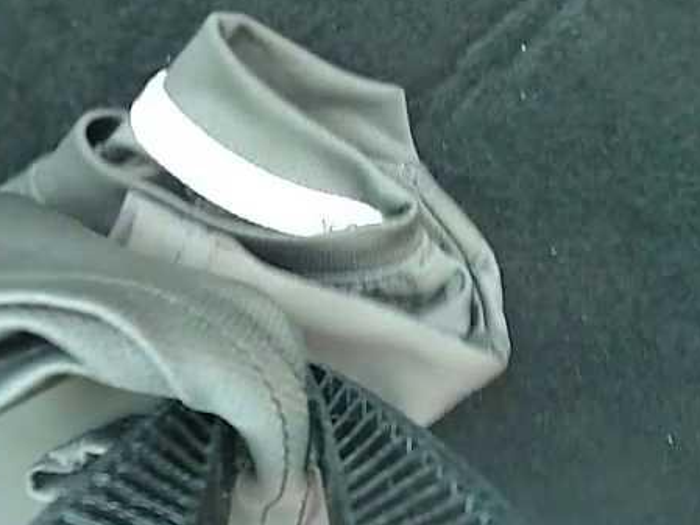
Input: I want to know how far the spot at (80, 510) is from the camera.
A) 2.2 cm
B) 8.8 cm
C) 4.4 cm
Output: B) 8.8 cm
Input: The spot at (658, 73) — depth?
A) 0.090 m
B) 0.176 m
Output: B) 0.176 m
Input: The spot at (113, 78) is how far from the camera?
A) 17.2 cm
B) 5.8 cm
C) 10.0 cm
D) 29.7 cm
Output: A) 17.2 cm
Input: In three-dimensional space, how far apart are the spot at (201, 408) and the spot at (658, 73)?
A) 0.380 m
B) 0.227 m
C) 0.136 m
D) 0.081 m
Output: C) 0.136 m
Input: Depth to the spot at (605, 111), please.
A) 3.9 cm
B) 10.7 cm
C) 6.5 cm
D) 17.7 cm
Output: D) 17.7 cm
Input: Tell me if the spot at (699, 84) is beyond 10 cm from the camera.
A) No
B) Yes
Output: B) Yes
